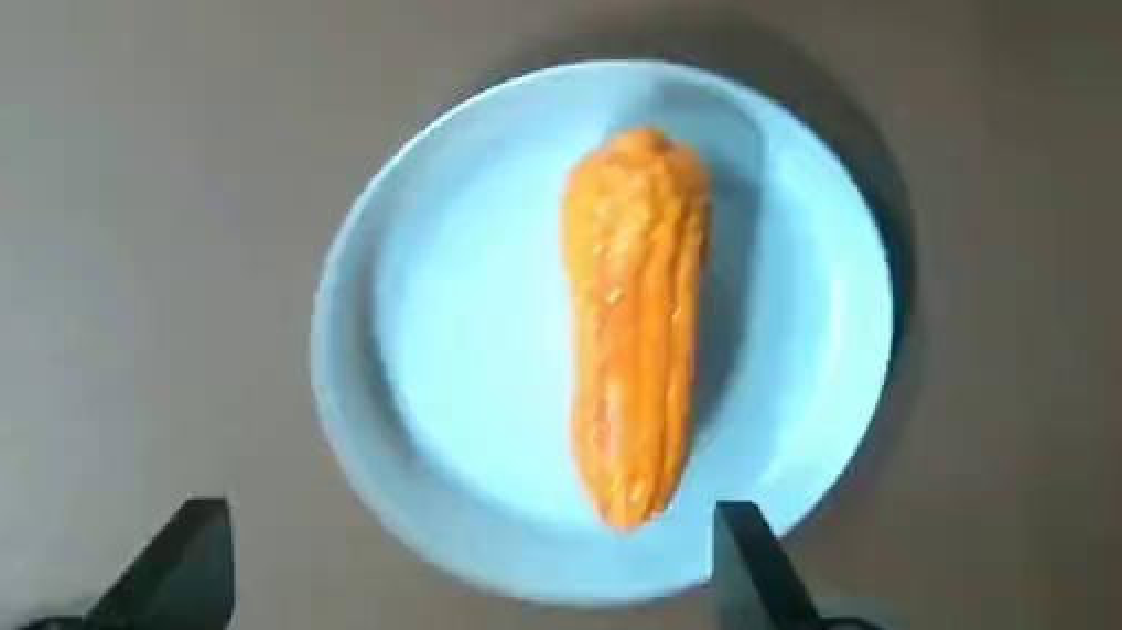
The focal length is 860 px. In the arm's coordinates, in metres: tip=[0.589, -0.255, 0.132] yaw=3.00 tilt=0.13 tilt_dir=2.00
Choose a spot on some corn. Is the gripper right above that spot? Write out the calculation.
Corn: pixel (633, 320)
Spot straight below the gripper: (472, 292)
Gap right in the image ≈ 0.046 m
Gap up in the image ≈ 0.003 m
Image right, in the arm's axes = (cos(yaw), sin(yaw)) = (cos(3.00), sin(3.00)) = (-0.990, 0.141)
Image up, in the arm's axes = (-sin(yaw), cos(yaw)) = (-0.141, -0.990)
Move = gap right · image right + gap up · image up = 0.046 · (-0.990, 0.141) + 0.003 · (-0.141, -0.990) = (-0.046, 0.004) m
Target = tip + move = (0.589, -0.255) + (-0.046, 0.004) = (0.543, -0.251) m
Distance to move = √((-0.046)² + 0.004²) = 0.046 m
Lined up (within 0.02 m)? 0.046 ≥ 0.02, so no
